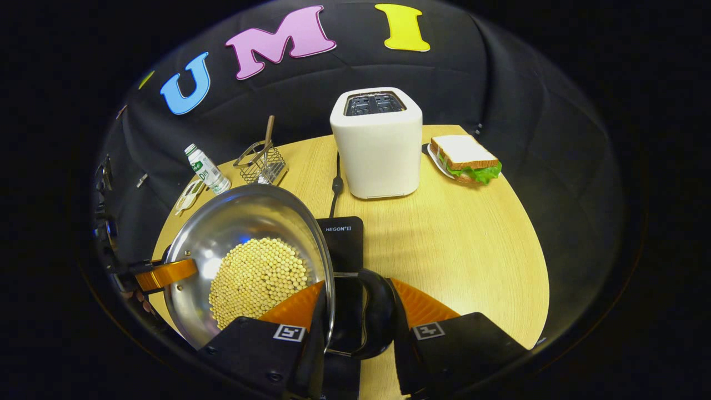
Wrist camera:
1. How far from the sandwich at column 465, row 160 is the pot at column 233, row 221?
It comes to 0.374 m.
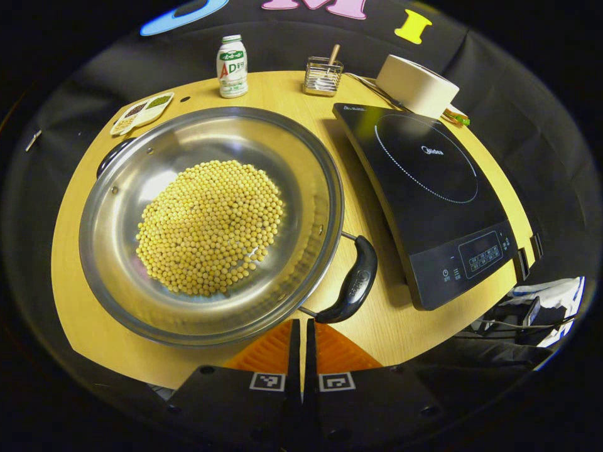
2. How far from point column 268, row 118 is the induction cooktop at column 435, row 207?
It comes to 0.232 m.
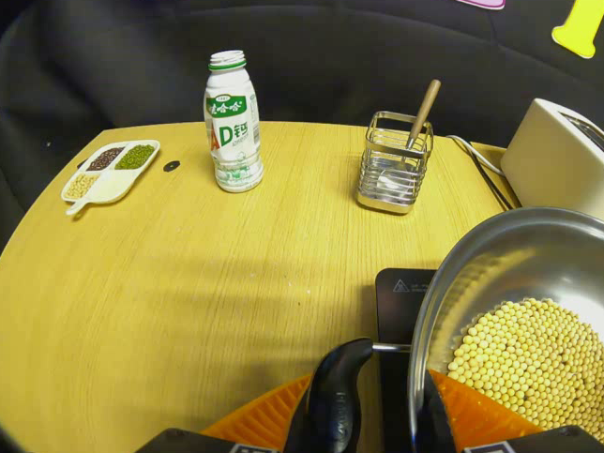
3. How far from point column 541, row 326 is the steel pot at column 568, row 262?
It comes to 0.067 m.
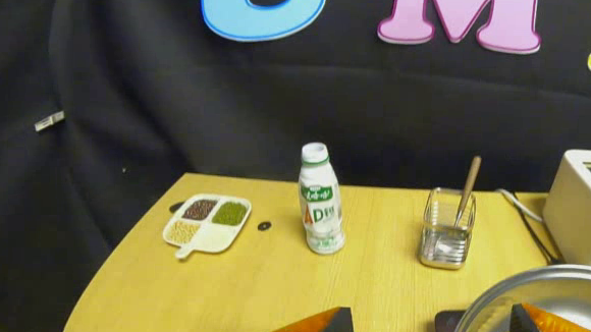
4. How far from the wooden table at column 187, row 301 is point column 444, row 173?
It comes to 0.610 m.
